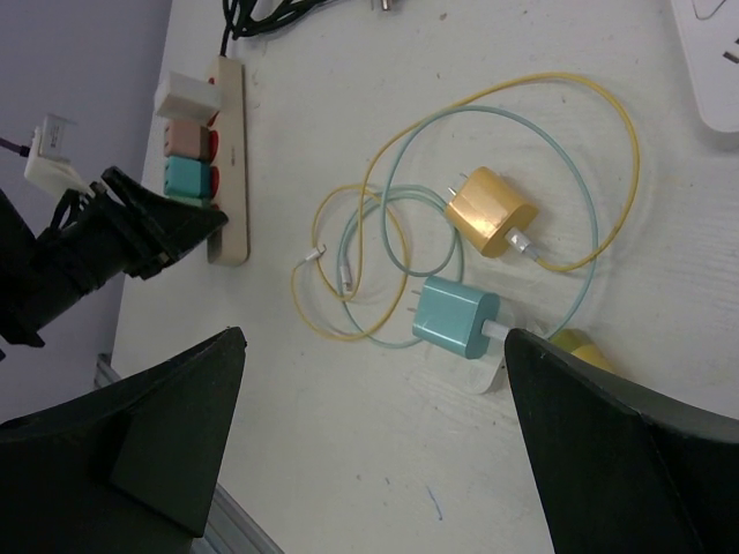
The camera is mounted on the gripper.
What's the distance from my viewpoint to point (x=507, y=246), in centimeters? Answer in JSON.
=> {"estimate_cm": 29.6}
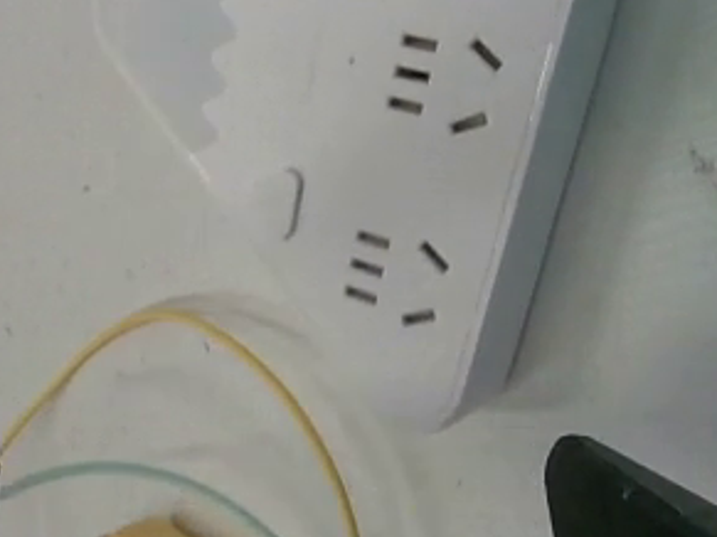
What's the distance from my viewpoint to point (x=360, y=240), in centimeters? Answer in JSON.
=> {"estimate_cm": 21.1}
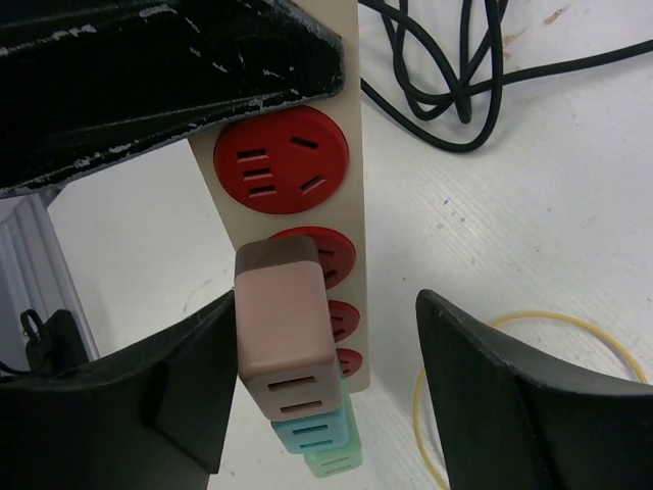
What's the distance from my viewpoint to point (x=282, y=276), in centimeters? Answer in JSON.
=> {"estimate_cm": 11.6}
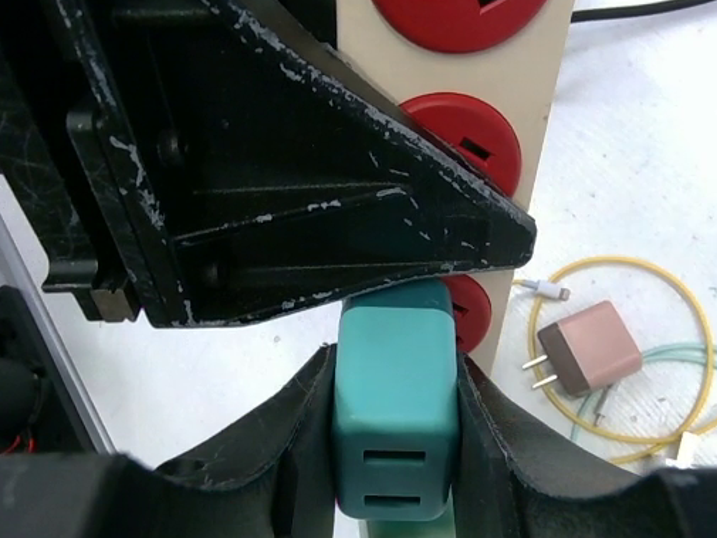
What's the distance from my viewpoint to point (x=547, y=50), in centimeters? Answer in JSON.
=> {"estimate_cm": 10.8}
